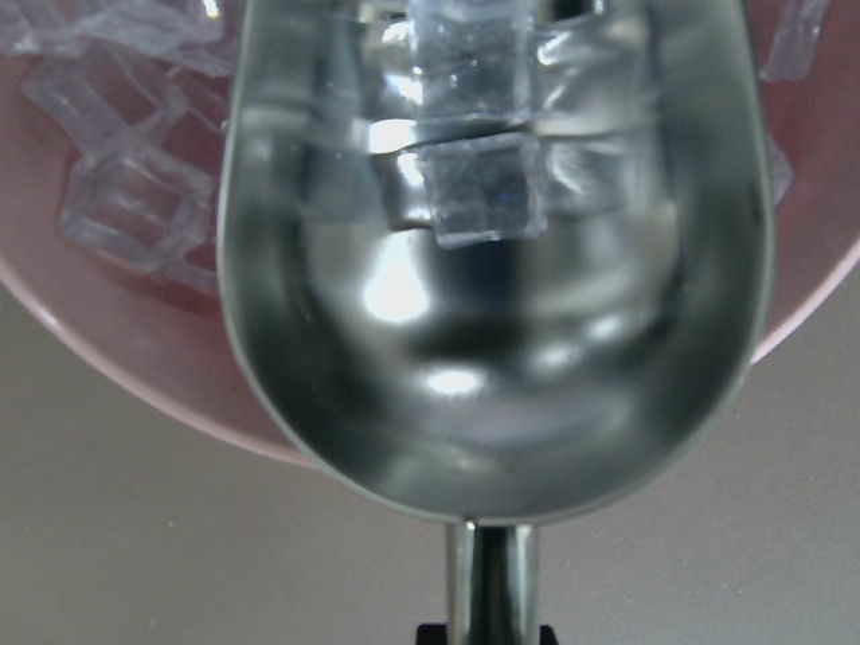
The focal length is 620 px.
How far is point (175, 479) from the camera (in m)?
0.218
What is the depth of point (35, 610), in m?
0.221
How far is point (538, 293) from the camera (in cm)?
12.2
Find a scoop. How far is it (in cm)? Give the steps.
Pixel: (497, 382)
Opposite edges: (227, 322), (762, 322)
Span in pixels = 762 − 227 = 535 px
Physical span ≈ 9.8 cm
Depth = focal length × physical span / span in pixels = 620 × 9.8 / 535 = 11.4 cm
